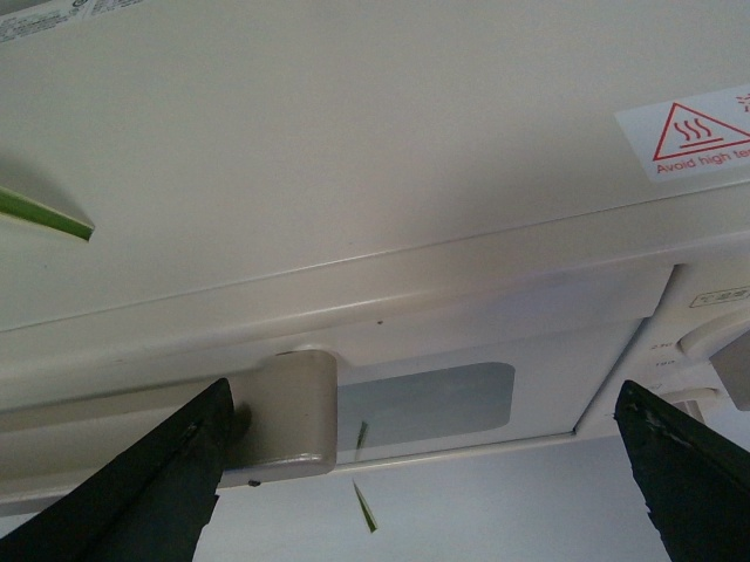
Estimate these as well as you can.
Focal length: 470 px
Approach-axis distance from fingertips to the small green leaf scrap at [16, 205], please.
40 mm
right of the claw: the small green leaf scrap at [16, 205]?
no
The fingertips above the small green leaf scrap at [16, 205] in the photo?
no
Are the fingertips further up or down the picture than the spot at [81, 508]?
up
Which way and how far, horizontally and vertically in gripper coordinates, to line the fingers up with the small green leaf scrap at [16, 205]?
left 102 mm / up 27 mm
